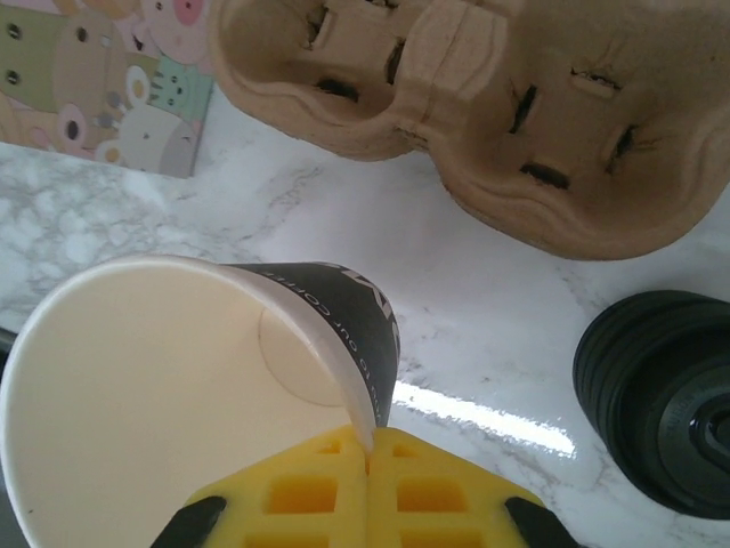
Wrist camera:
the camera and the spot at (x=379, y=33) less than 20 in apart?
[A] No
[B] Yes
B
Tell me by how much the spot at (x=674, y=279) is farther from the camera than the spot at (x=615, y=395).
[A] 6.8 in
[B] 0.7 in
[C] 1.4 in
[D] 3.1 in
C
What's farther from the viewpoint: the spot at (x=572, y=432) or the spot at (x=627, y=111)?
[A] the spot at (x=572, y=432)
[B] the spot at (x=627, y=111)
A
